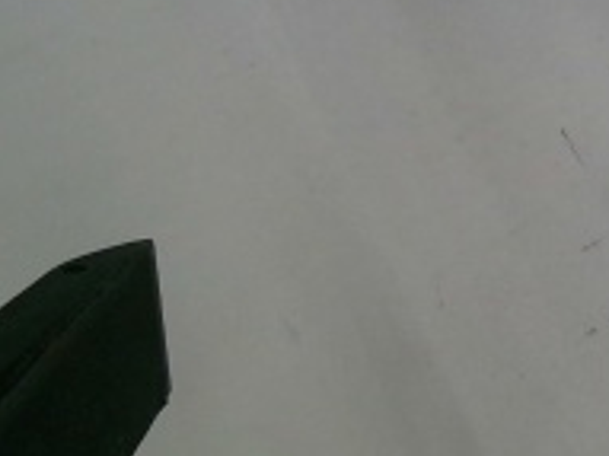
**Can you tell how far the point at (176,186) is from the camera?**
It's 26.4cm away.

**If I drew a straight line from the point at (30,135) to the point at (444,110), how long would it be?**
Close to 15.5cm.

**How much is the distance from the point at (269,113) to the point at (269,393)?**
My estimate is 10.3cm.

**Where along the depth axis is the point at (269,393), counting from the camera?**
It's 24.1cm away.

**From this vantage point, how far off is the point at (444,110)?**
Approximately 26.1cm.

